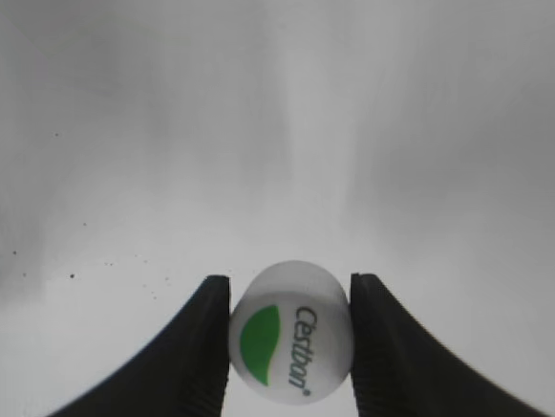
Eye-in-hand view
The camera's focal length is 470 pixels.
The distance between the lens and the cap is 105 mm.
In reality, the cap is 28 mm wide.
